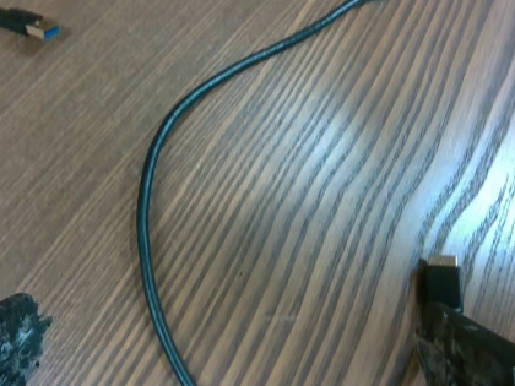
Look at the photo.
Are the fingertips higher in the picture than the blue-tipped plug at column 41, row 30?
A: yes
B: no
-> B
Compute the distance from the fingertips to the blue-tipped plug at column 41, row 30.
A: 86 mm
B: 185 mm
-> B
